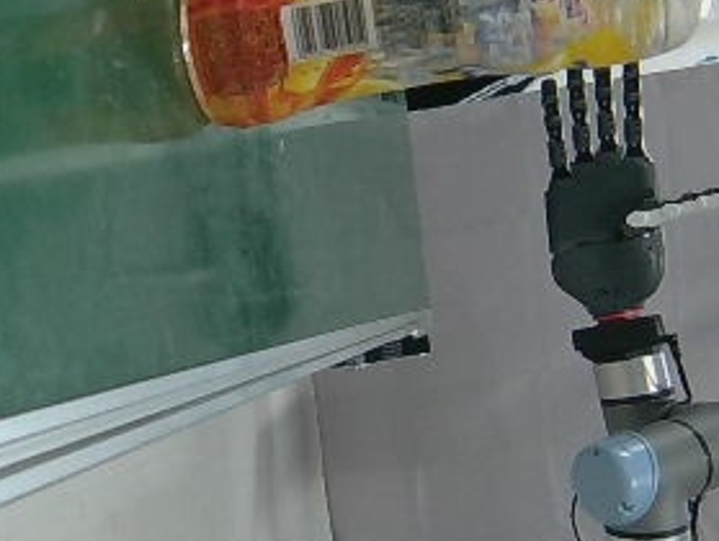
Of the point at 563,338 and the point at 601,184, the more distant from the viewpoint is the point at 563,338.
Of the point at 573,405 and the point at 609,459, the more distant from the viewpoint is the point at 573,405.
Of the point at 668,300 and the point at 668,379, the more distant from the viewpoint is the point at 668,300.
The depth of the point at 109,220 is 0.33 m.
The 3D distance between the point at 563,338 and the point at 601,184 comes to 0.41 m.
